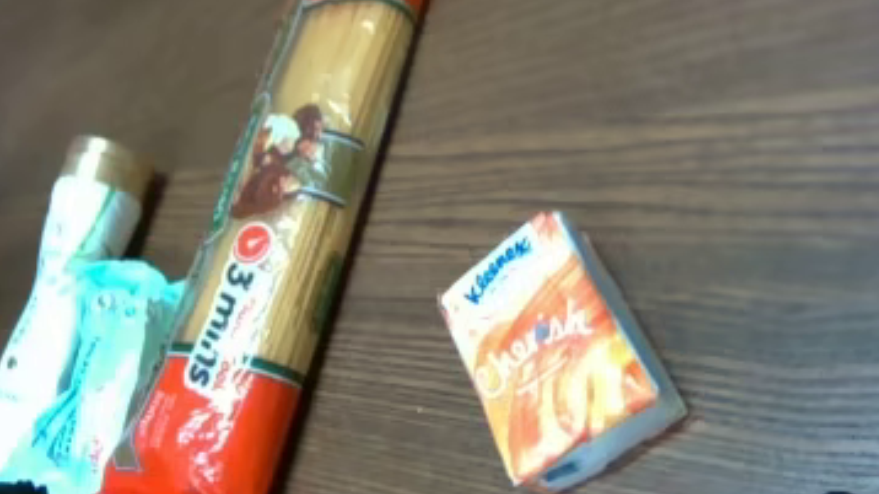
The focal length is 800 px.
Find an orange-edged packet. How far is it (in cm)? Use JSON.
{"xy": [573, 389], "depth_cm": 23.2}
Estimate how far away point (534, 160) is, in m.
0.315
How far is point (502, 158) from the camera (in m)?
0.325
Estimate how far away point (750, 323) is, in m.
0.239
